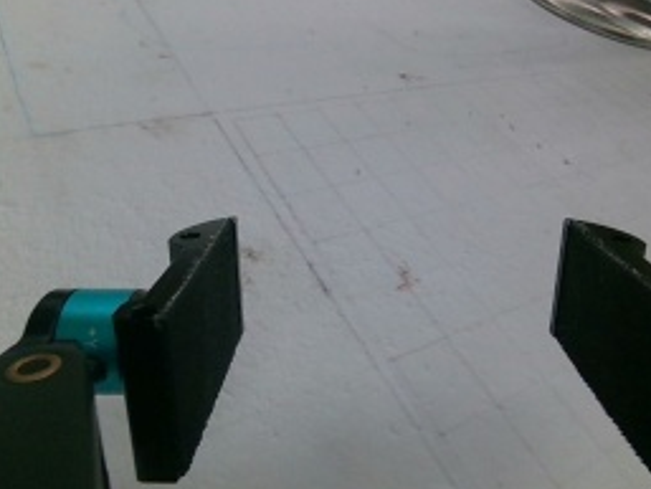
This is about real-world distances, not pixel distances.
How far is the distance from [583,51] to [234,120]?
0.859 feet

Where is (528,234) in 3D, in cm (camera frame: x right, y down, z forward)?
(7.7, -0.4, 20.5)

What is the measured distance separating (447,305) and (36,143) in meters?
0.148

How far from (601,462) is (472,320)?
5.1 centimetres

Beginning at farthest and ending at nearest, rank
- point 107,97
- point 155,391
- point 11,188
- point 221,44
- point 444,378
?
point 221,44 > point 107,97 > point 11,188 > point 444,378 > point 155,391

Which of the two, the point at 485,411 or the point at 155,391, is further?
the point at 485,411

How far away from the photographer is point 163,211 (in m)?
0.178

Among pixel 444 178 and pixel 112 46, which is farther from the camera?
pixel 112 46

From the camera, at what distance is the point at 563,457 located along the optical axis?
14.1 cm

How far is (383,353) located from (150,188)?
9.4 centimetres

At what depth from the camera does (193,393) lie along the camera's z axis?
0.077 m

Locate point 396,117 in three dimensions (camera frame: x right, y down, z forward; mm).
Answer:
(32, -58, 247)

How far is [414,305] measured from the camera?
0.554 ft

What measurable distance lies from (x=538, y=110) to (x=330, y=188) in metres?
0.144

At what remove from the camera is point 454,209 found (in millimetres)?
208

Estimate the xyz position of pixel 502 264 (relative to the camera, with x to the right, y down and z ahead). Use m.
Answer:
(0.062, 0.007, 0.190)

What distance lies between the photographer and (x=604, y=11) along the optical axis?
15.80 inches

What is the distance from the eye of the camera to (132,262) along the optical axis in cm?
16.0

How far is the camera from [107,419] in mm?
107

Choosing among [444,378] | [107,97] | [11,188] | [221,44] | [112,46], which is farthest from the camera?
[221,44]

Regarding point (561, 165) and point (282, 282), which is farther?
point (561, 165)

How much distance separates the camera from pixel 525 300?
18.0 cm

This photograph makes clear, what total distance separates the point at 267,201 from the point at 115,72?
9.7 centimetres
